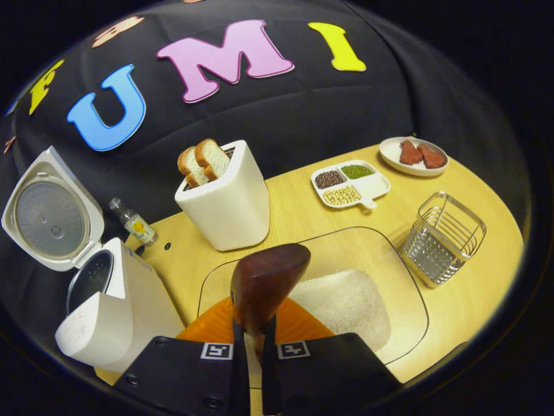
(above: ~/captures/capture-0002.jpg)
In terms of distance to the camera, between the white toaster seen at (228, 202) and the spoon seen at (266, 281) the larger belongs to the white toaster.
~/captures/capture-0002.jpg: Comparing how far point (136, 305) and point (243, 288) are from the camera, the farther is point (136, 305).
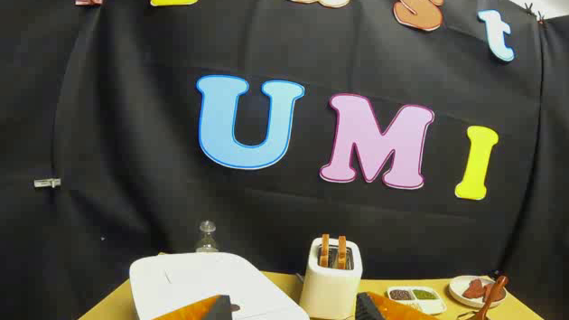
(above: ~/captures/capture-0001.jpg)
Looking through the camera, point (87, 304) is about 29 inches away.
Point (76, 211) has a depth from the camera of 31 inches.
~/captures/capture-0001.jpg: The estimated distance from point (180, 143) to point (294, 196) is 16 inches.
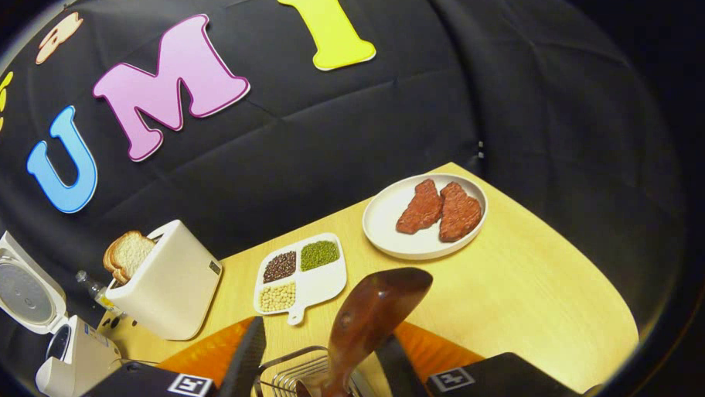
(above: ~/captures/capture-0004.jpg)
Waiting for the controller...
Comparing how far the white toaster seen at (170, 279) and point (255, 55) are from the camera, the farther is point (255, 55).
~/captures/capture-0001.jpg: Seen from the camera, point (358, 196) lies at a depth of 32 inches.
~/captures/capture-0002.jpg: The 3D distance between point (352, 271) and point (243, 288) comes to 8 inches.
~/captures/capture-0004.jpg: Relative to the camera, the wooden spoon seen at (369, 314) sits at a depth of 3 inches.
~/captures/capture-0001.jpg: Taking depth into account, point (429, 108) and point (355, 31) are 14 inches apart.
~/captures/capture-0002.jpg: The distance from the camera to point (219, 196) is 10 inches.
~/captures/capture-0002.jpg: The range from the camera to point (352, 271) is 9 inches.
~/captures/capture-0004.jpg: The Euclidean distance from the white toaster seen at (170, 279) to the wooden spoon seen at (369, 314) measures 15 inches.
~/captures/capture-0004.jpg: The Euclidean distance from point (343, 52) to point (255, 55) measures 8 inches.
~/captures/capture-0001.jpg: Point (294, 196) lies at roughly 33 inches from the camera.
